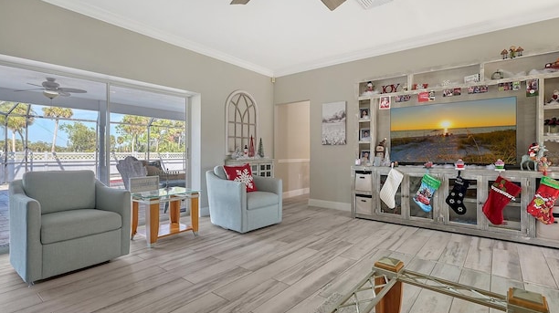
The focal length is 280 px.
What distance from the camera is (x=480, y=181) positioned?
342cm

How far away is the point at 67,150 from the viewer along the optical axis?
3.39 meters

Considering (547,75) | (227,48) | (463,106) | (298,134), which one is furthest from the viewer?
(298,134)

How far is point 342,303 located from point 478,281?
3.00ft

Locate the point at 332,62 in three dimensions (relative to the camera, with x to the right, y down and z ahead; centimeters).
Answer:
(98, -172, 504)

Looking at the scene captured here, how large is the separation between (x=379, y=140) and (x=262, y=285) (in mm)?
3229

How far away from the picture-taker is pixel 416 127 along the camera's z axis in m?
4.12

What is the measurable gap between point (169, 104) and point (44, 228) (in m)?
2.60

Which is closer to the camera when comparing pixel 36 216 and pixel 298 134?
pixel 36 216

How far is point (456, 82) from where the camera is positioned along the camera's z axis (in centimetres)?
382

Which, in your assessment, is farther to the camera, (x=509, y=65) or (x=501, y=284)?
(x=509, y=65)

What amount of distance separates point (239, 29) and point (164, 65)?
1.21 metres

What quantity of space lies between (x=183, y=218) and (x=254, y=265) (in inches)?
85.4

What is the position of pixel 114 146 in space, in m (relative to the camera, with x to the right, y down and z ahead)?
(-2.22, -0.14, 3.78)

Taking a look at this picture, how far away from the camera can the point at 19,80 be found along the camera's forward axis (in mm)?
3062

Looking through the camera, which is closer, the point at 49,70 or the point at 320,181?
the point at 49,70

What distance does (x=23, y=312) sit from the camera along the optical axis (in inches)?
73.3

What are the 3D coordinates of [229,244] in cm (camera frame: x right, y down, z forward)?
(-57, 101, 321)

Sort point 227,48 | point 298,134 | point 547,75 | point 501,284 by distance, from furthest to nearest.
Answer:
1. point 298,134
2. point 227,48
3. point 547,75
4. point 501,284

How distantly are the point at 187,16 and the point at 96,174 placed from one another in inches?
91.9

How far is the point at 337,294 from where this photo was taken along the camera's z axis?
6.73 feet

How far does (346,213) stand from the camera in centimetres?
468

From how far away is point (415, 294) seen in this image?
79.8 inches
